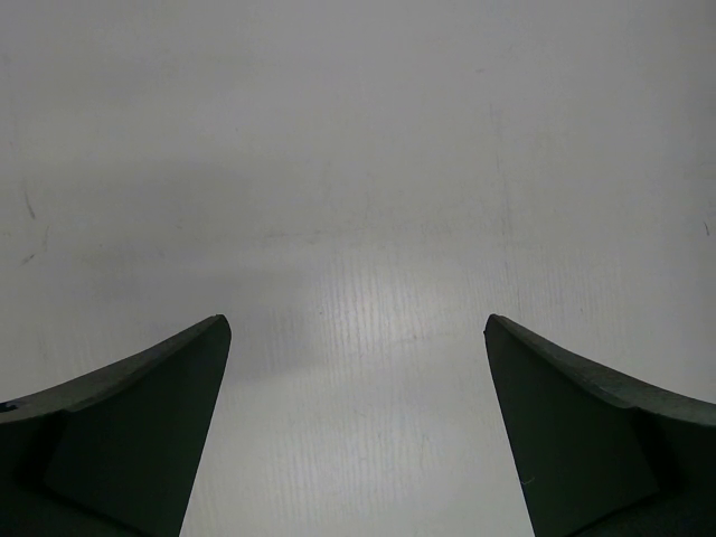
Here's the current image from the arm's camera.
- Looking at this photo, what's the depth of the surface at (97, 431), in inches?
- 3.0 in.
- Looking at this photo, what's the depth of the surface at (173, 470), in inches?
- 4.2 in.
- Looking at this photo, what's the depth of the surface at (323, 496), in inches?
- 12.0 in.
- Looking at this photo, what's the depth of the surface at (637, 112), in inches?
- 15.2 in.
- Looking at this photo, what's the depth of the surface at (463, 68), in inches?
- 13.5 in.
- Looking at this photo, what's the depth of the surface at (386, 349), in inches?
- 12.6 in.
